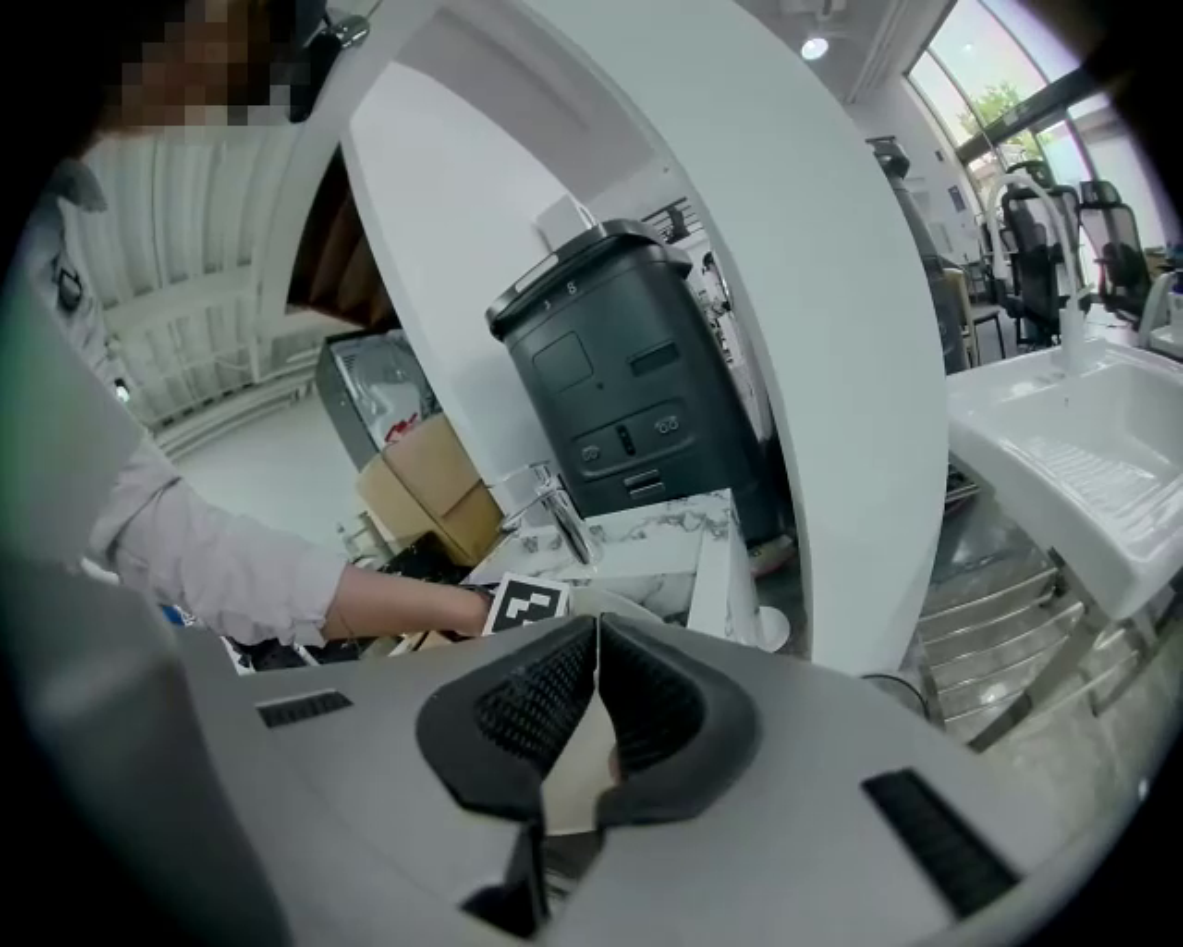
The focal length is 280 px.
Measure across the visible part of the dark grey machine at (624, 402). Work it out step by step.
Real size ~ 52.9 cm
Opposite edges: (546, 432), (725, 366)
Size in the image = sqrt((725 - 546)**2 + (432 - 366)**2) = 191 px
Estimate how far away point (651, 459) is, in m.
0.731
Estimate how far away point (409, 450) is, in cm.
75.8
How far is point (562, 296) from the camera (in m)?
0.635
